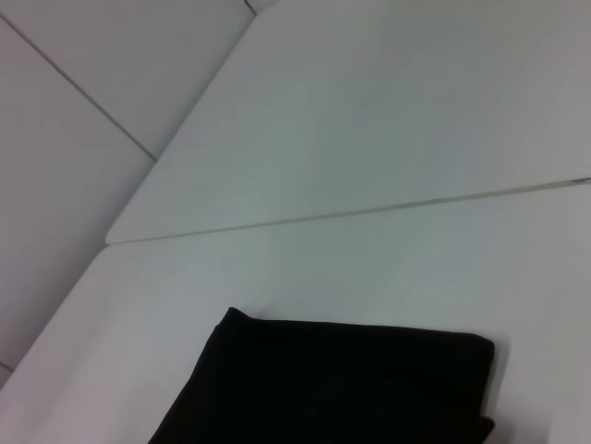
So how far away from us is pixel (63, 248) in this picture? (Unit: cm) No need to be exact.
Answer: 89 centimeters
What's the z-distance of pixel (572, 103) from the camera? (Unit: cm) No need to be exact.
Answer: 43 centimeters
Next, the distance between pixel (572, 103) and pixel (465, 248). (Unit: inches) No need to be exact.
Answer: 6 inches
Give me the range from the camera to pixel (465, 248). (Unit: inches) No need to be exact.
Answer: 16 inches
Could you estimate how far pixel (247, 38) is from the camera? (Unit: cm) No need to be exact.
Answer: 112 centimeters
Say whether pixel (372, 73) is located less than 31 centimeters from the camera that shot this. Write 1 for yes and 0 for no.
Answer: 0
